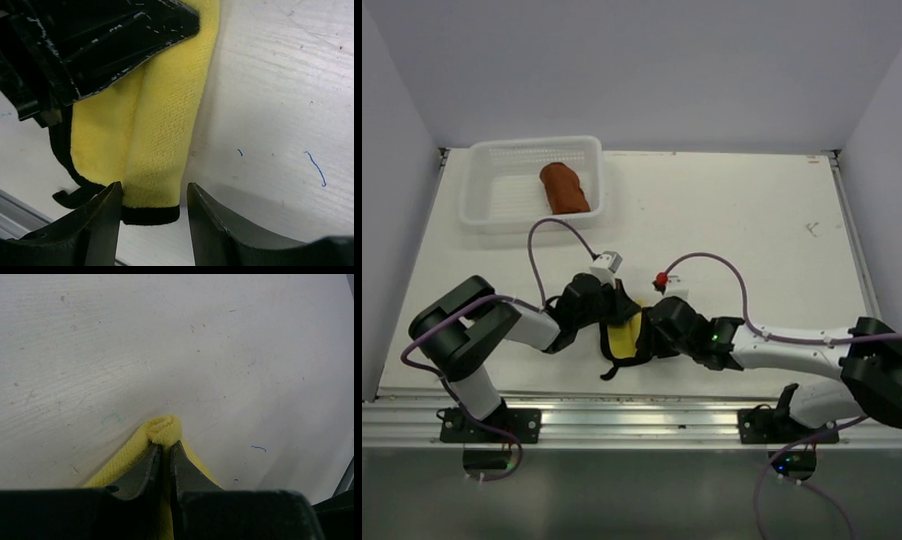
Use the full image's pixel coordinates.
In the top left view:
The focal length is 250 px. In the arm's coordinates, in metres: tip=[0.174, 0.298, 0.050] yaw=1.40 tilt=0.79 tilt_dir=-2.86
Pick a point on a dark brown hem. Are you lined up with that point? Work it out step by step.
Dark brown hem: pixel (151, 215)
Spot straight below the gripper: (158, 186)
Offset right in the picture ~ -0.003 m
Offset up in the picture ~ -0.019 m
Picture right, in the arm's axes = (cos(yaw), sin(yaw)) = (cos(1.40), sin(1.40)) = (0.170, 0.985)
Picture up, in the arm's axes = (-sin(yaw), cos(yaw)) = (-0.985, 0.170)
Move = offset right * picture right + offset up * picture up = -0.003 * (0.170, 0.985) + (-0.019) * (-0.985, 0.170) = (0.018, -0.006) m
Target = tip + move = (0.174, 0.298) + (0.018, -0.006) = (0.192, 0.292) m
Distance to move = sqrt(0.018**2 + (-0.006)**2) = 0.019 m
Lined up (within 0.02 m)? 0.019 < 0.02, so yes
